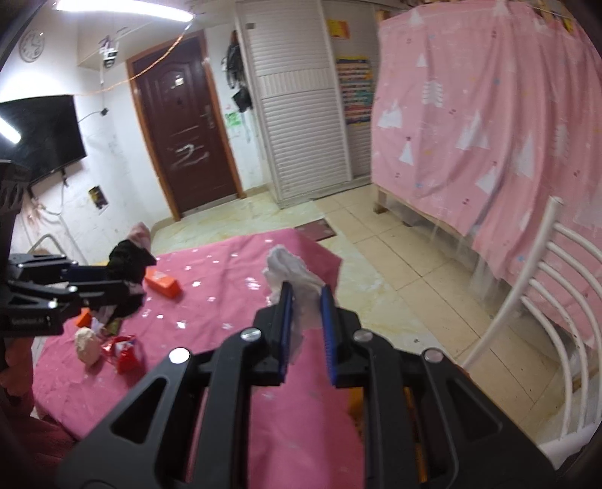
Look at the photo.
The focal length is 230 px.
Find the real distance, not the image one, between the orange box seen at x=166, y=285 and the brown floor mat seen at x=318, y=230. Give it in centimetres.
150.7 centimeters
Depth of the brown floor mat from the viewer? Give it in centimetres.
176.5 centimeters
